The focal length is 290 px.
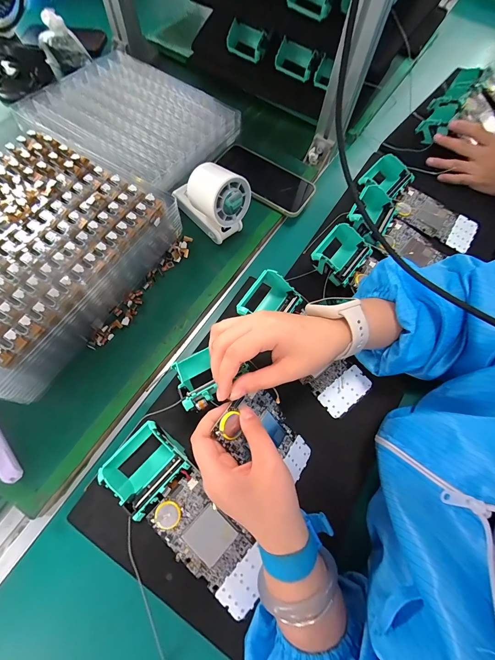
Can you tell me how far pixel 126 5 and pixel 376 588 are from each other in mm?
896

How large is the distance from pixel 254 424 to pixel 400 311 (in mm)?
174

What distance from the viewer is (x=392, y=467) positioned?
10.51 inches

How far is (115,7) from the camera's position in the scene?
0.513 m

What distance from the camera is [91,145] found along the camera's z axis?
0.436 m

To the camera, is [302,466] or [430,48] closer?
[302,466]

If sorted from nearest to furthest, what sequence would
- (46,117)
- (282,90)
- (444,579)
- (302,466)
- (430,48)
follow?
(444,579) < (302,466) < (46,117) < (282,90) < (430,48)

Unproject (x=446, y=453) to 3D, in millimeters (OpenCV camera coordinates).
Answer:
(175, 108, 251)

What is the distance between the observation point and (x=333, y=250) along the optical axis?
43.4 cm

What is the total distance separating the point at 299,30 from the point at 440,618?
28.99 inches

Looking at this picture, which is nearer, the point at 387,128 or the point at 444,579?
the point at 444,579

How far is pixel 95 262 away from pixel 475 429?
40.5 cm

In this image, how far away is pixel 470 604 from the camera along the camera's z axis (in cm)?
17.5

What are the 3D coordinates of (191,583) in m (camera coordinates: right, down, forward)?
(-0.053, 0.242, 0.273)

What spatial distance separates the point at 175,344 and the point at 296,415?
169 mm

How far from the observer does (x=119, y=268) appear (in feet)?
1.126

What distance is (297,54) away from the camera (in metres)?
0.521

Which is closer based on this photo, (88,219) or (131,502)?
(131,502)

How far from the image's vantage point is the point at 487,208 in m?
0.473

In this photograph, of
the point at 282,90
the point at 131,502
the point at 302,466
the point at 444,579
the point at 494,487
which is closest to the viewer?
the point at 444,579

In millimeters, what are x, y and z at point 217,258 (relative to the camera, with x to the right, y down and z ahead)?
(-42, -102, 408)

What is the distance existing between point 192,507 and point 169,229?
0.341m

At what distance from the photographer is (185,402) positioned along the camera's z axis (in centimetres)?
26.6
